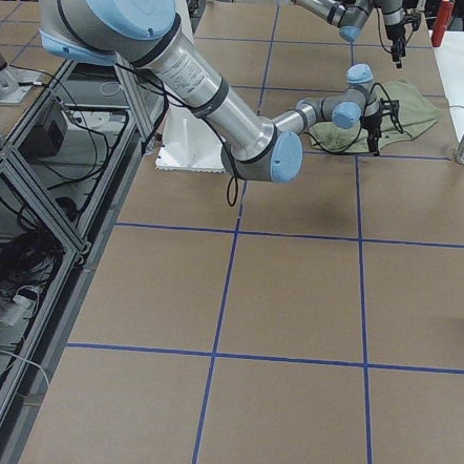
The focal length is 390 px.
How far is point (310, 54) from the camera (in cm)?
187.9
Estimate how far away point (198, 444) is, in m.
0.900
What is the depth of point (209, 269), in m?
1.172
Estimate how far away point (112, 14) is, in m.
0.543
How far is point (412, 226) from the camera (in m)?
1.268
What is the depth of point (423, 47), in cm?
192.5
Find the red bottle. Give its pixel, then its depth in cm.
(443, 16), 199.8 cm
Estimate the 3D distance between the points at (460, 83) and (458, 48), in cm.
33.0
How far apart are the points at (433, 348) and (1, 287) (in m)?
2.035
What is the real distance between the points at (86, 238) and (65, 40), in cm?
178.8
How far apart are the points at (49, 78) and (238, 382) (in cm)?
172.0
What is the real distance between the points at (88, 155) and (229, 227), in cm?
171.1
